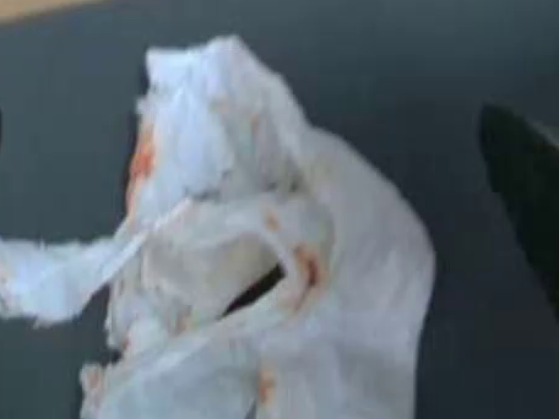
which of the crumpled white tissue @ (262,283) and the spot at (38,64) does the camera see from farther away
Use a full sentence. Depth comparison of the crumpled white tissue @ (262,283) and the spot at (38,64): the farther is the spot at (38,64).
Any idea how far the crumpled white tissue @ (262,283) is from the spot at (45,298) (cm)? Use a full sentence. The Euclidean distance from the crumpled white tissue @ (262,283) to the spot at (45,298) measures 6.2 centimetres.
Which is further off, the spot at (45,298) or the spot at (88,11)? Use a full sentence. Comparing the spot at (88,11) and the spot at (45,298), the more distant object is the spot at (88,11).
